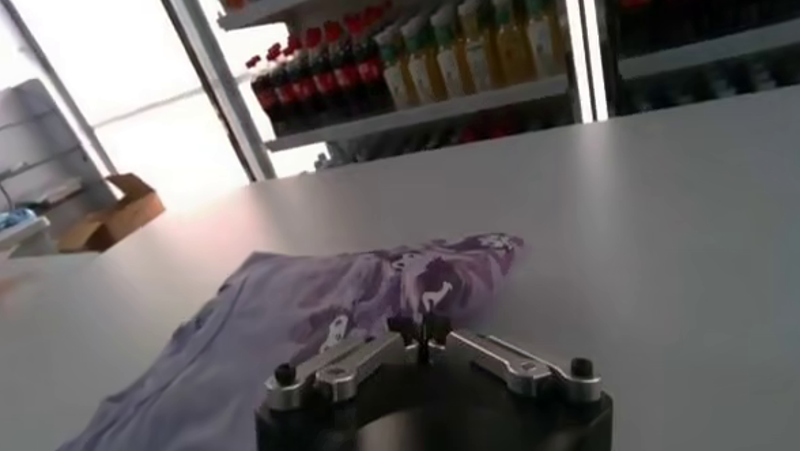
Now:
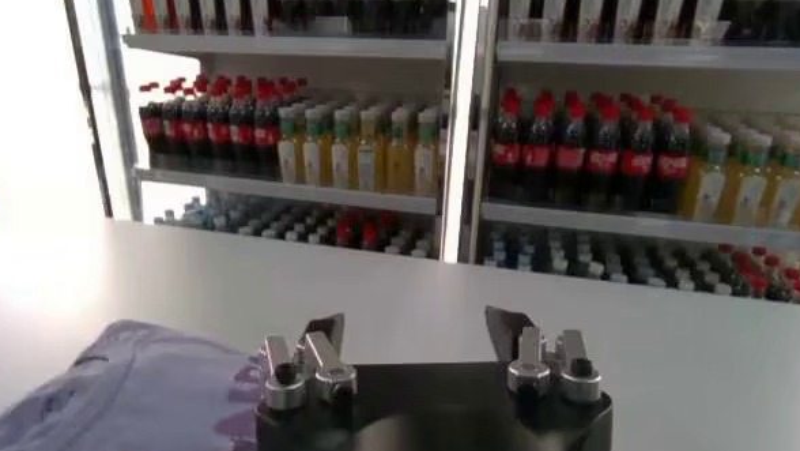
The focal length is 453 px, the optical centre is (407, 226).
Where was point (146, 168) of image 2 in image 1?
[273, 139]
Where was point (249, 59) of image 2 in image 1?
[329, 1]
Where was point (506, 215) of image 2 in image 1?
[652, 66]
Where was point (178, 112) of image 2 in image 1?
[285, 76]
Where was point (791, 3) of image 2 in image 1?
out of view
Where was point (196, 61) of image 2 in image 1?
[283, 25]
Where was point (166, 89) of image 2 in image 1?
[268, 58]
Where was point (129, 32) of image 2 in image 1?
[221, 14]
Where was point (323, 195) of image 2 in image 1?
[440, 111]
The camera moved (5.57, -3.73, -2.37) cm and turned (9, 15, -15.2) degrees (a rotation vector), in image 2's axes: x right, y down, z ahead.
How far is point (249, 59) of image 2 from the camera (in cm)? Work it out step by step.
Same point in image 1: (329, 1)
Lens distortion: small
Without the rotation = (329, 1) rotated by (-9, -15, 15.2) degrees = (264, 45)
Parallax in x = 264 − 249 = 15 px
Pixels from centre = 264 − 407 = -143 px
Depth = (focal length × move right − pixels from centre × move ahead) ÷ parallax = (453 × 5.57 − (-143) × (-2.37)) ÷ 15 = (2523.21 − 338.91) ÷ 15 = 2184.3 ÷ 15 = 145.6 cm
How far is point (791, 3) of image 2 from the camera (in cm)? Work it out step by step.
Same point in image 1: out of view, so can't triangulate
Depth ≈ 85.5 cm
